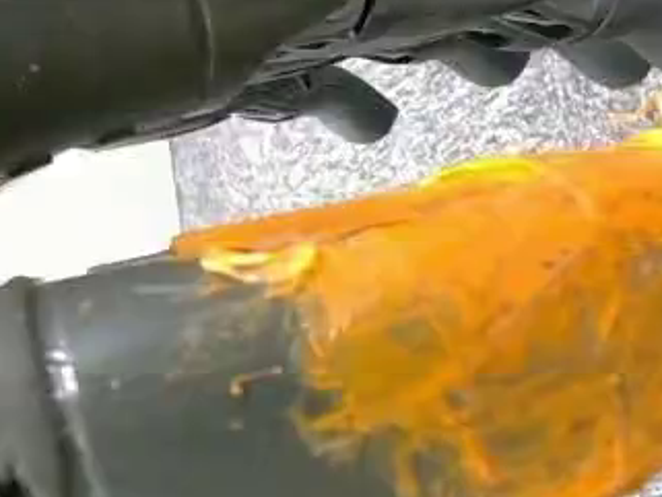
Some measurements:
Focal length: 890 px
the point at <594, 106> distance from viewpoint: 65.1 centimeters
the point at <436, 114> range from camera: 79.5 centimeters
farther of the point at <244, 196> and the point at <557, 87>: The point at <244, 196>
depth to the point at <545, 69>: 68.9 centimeters
